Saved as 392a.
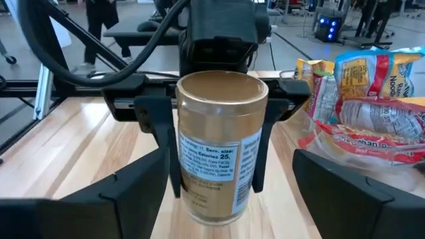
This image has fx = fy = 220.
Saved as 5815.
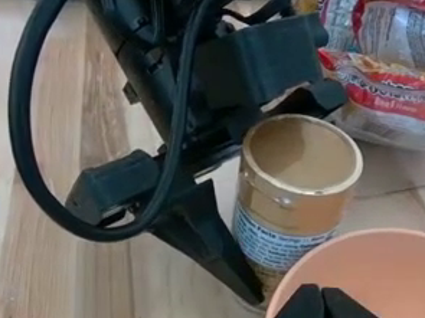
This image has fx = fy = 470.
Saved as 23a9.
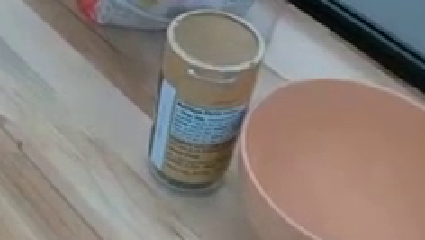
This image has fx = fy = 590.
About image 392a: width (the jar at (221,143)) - 0.054 m
